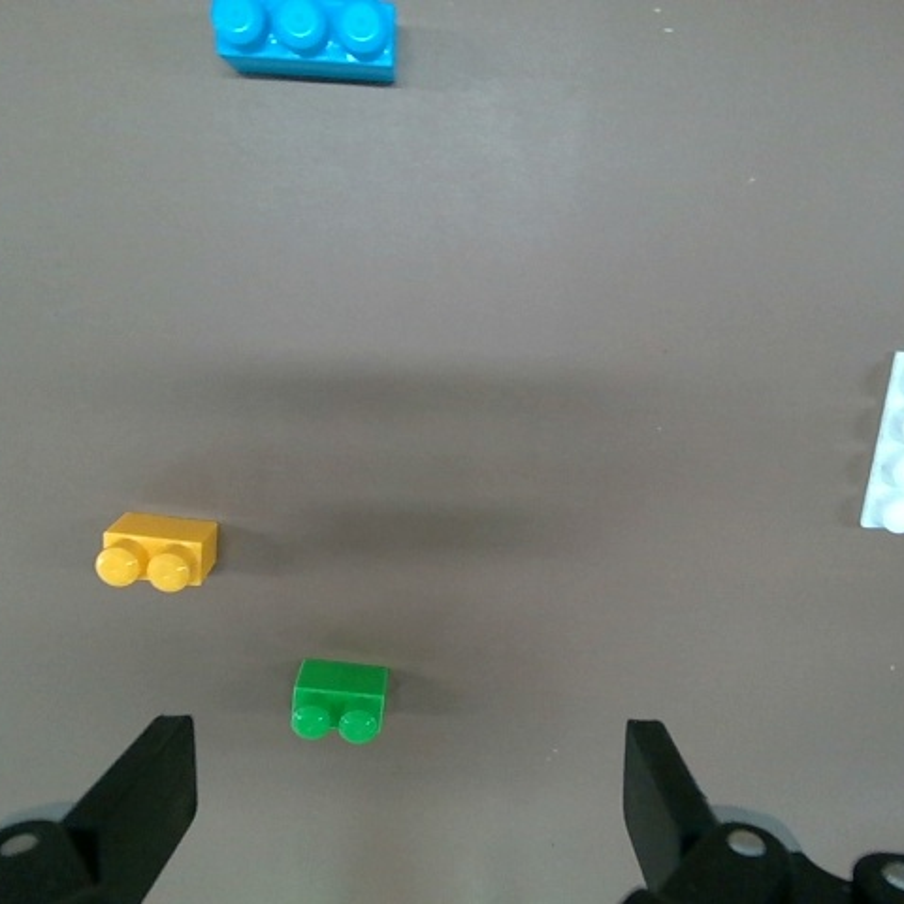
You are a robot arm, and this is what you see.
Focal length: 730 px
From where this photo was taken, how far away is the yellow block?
466 millimeters
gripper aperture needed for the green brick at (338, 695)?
64 millimeters
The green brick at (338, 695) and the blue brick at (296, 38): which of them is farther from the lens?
The green brick
